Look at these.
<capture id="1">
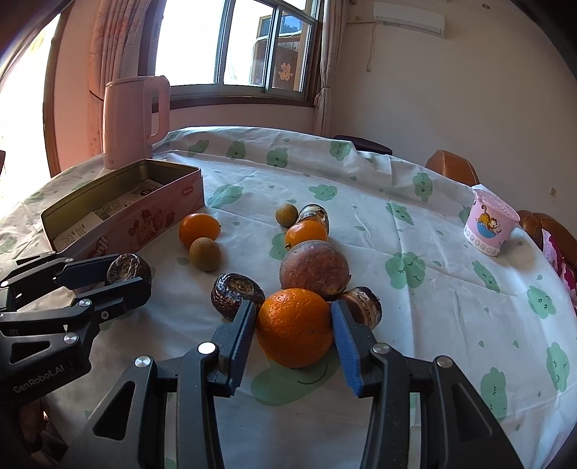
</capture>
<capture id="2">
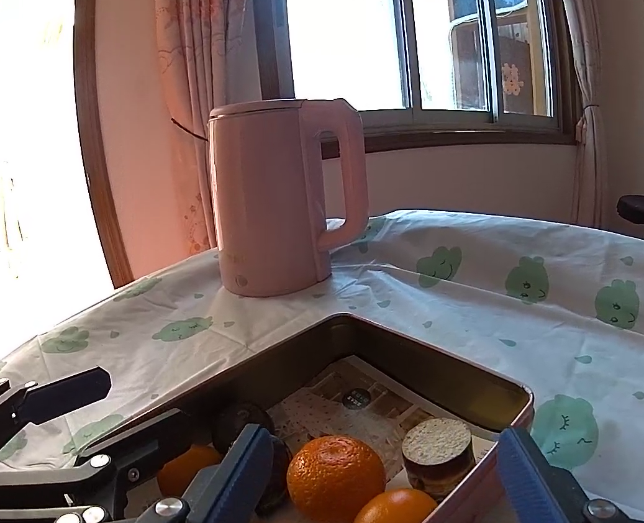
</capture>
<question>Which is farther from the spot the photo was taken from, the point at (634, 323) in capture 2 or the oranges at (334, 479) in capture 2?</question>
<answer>Farther: the point at (634, 323) in capture 2</answer>
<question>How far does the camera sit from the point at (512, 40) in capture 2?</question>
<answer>About 1636 mm.</answer>
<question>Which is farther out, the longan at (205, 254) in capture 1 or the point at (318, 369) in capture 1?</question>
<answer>That's the longan at (205, 254) in capture 1.</answer>
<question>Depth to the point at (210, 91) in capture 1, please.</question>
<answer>Around 1149 mm.</answer>
